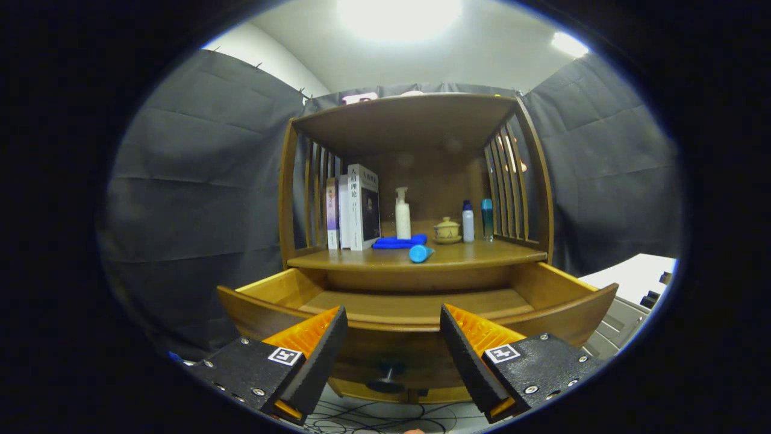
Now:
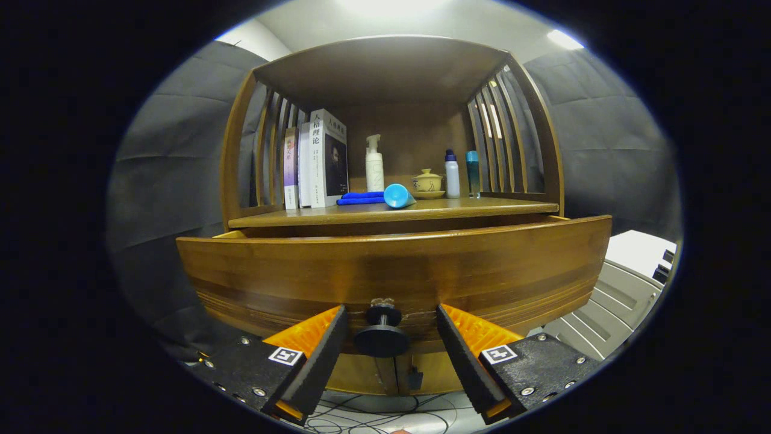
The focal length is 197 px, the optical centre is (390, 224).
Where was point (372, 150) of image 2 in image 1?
[401, 201]
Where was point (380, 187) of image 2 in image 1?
[407, 234]
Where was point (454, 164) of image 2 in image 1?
[470, 213]
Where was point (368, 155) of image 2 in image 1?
[398, 205]
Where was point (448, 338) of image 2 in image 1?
on the gripper
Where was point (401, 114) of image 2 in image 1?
[425, 162]
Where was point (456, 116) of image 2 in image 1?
[474, 162]
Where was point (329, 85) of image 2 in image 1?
[361, 138]
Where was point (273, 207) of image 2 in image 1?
[319, 247]
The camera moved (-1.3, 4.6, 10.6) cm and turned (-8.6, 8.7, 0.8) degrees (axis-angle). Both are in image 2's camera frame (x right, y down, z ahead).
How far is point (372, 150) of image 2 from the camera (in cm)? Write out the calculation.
In image 1: (401, 201)
Lens distortion: too large to triangulate
Estimated depth ≈ 48.8 cm
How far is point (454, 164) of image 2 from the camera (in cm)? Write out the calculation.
In image 1: (470, 213)
Lens distortion: too large to triangulate
Estimated depth ≈ 46.1 cm
